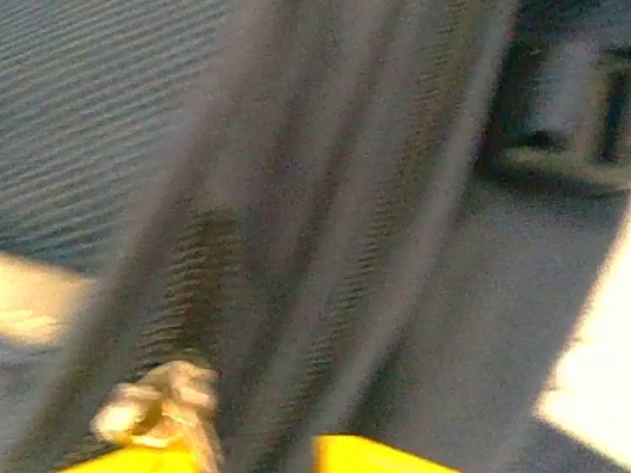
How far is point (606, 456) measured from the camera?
0.203m

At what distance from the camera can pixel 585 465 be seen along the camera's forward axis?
199mm

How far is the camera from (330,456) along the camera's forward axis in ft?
0.272

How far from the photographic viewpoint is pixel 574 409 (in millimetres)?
206

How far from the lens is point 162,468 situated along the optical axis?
7.8 cm

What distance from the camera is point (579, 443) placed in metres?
0.203

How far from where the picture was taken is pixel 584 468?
0.198 metres
